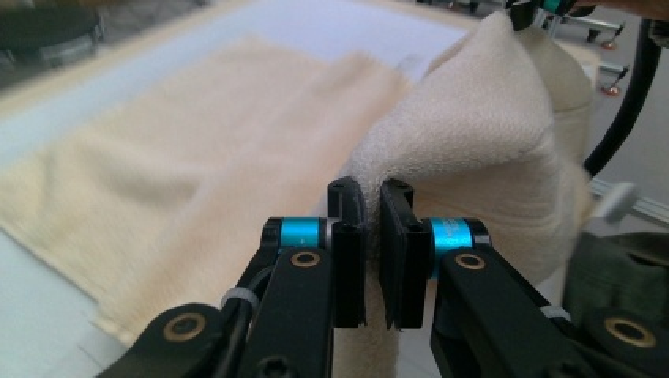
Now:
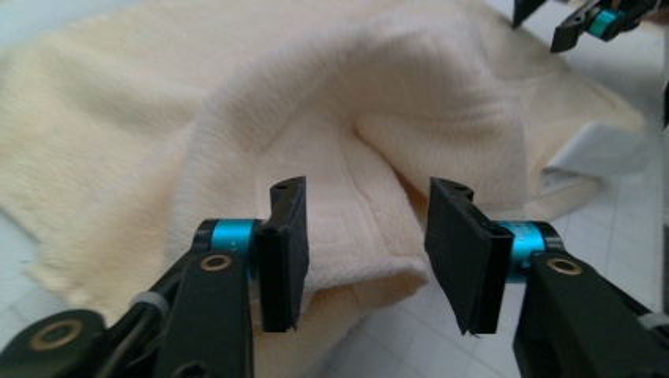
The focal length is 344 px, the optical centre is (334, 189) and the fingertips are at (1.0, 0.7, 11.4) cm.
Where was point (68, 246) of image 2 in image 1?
[116, 302]
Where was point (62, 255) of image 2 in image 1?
[113, 308]
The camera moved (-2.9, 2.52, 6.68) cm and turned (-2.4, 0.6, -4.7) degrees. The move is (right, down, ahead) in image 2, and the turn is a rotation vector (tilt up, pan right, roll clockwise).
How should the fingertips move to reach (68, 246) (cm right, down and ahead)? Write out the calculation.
Match in image 1: (116, 302)
Lens distortion: small
With the camera's turn undone = (116, 302) rotated by (2.4, -0.6, 4.7) degrees = (106, 269)
Disparity in x = 106 − 68 = 38 px
Pixels from centre = 106 − 334 = -228 px
Depth = (focal length × move right − pixels from centre × move ahead) ÷ disparity = (344 × (-2.9) − (-228) × 6.68) ÷ 38 = (-997.6 − (-1523.04)) ÷ 38 = 525.44 ÷ 38 = 13.8 cm
Right of the camera = (x − centre x) × depth ÷ focal length = (68 − 334) × 13.8 ÷ 344 = -10.7 cm
Down from the camera = (y − centre y) × depth ÷ focal length = (246 − 189) × 13.8 ÷ 344 = 2.3 cm
Offset = (right, down, depth) − fingertips = (-10.7, 2.3, 13.8) − (1.0, 0.7, 11.4) = (-11.7, 1.6, 2.4) cm
Would the fingertips close on that exact spot? no
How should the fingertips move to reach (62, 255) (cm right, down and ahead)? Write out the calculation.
Match in image 1: (113, 308)
Lens distortion: small
With the camera's turn undone = (113, 308) rotated by (2.4, -0.6, 4.7) degrees = (102, 274)
Disparity in x = 102 − 62 = 40 px
Pixels from centre = 102 − 334 = -232 px
Depth = (focal length × move right − pixels from centre × move ahead) ÷ disparity = (344 × (-2.9) − (-232) × 6.68) ÷ 40 = (-997.6 − (-1549.76)) ÷ 40 = 552.16 ÷ 40 = 13.8 cm
Right of the camera ≈ -11.1 cm
Down from the camera ≈ 2.7 cm
Offset = (right, down, depth) − fingertips = (-11.1, 2.7, 13.8) − (1.0, 0.7, 11.4) = (-12.1, 2.0, 2.4) cm
Would the fingertips close on that exact spot? no
